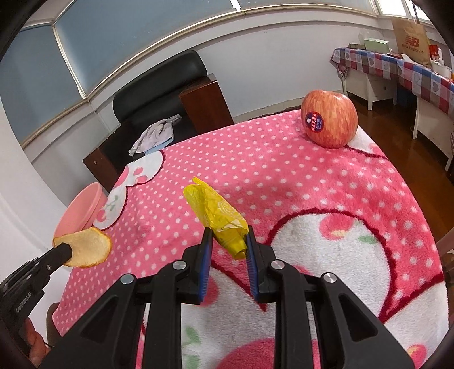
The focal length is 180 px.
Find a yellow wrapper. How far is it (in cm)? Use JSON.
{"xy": [216, 214], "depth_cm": 12.1}
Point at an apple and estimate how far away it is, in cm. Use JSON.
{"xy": [328, 113], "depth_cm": 16.7}
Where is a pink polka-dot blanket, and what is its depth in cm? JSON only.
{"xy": [341, 212], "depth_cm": 14.0}
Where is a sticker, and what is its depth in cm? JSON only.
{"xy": [314, 121], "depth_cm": 18.4}
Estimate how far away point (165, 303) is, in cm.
5.2
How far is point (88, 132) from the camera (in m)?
1.169
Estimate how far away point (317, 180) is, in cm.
17.7
